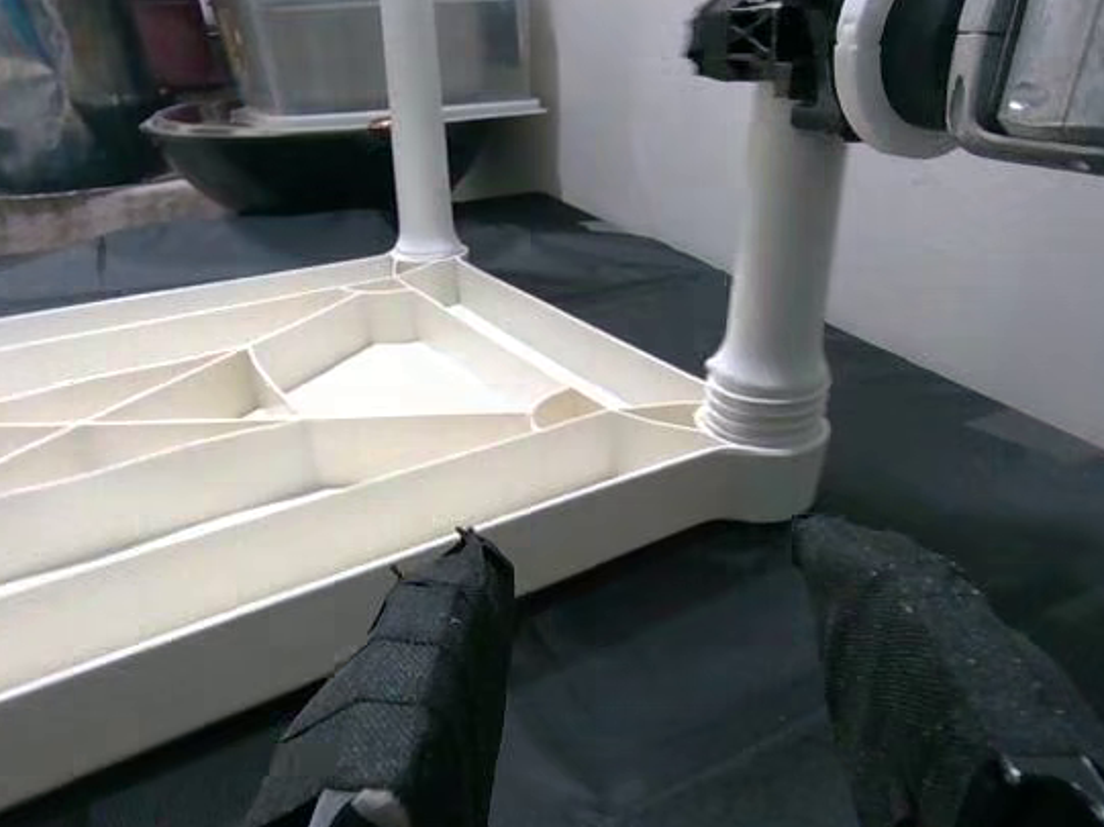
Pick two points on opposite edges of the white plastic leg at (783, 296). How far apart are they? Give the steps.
Physical size ≈ 11.8 cm
Opposite edges: (761, 445), (809, 133)
Size in pixels = sqrt((809 - 761)^2 + (445 - 133)^2) = 316 px
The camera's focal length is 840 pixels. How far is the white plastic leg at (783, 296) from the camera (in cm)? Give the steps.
Distance from the camera = focal length * physical size / size in pixels = 840 * 11.8 / 316 = 31.4 cm
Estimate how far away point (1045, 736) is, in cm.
6.3
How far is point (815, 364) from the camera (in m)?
0.337
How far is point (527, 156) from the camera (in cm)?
90.6
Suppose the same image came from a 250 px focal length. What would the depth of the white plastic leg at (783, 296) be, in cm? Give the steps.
Distance from the camera = focal length * physical size / size in pixels = 250 * 11.8 / 316 = 9.3 cm
